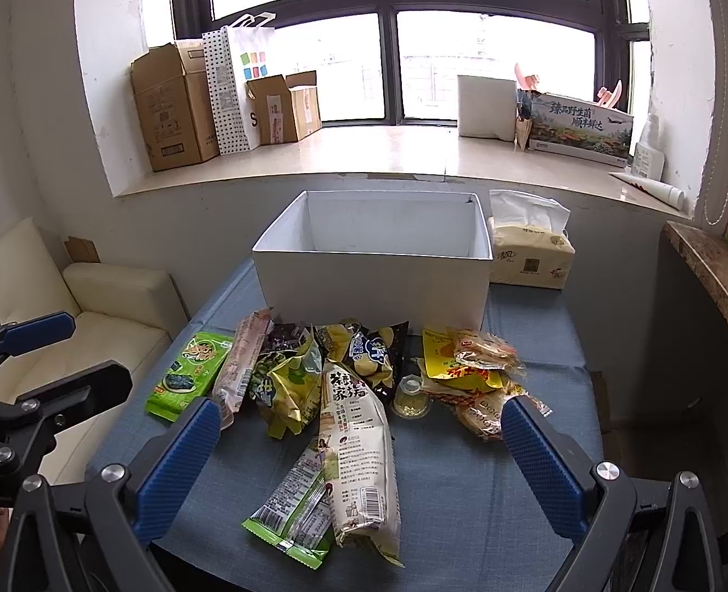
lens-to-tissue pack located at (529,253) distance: 46 centimeters
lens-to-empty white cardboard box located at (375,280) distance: 39 centimeters
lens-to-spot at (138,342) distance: 84 centimeters
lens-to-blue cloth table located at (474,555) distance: 21 centimeters
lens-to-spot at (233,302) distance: 52 centimeters
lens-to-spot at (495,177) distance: 54 centimeters
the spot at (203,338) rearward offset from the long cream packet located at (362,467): 20 centimeters
